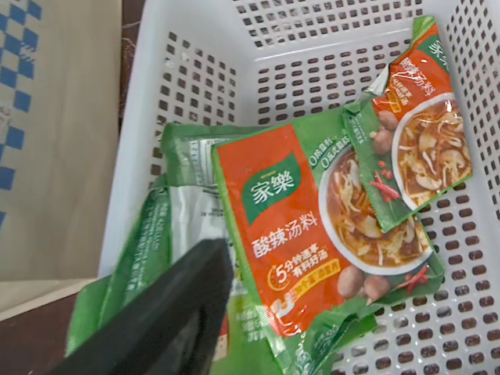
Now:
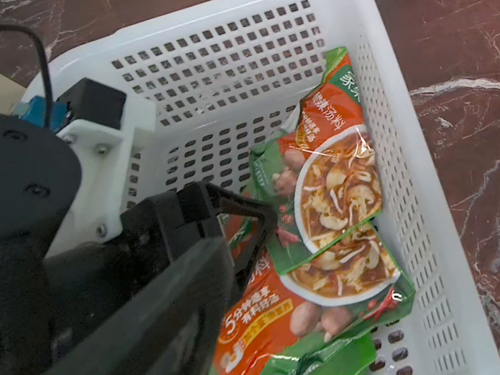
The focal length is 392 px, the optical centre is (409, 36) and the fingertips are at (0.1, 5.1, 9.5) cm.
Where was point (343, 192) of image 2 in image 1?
[436, 155]
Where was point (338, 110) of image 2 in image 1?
[428, 76]
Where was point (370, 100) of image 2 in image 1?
[459, 69]
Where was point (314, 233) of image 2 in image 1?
[411, 191]
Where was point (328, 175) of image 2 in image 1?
[420, 137]
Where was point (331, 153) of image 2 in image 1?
[422, 117]
